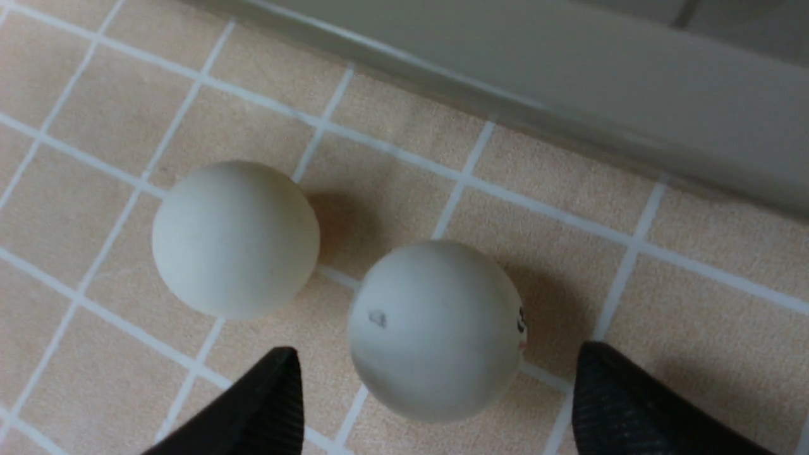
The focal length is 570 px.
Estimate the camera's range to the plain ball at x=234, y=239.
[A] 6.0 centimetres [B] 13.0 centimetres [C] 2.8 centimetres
[B]
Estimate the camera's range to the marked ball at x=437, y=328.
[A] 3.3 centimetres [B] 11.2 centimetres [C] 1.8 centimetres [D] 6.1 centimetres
[B]
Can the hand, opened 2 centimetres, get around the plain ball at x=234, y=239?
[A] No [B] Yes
[A]
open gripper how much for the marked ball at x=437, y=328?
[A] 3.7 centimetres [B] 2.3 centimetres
[A]
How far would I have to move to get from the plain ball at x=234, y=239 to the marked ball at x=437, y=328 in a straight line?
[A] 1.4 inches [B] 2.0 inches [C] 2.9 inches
[B]
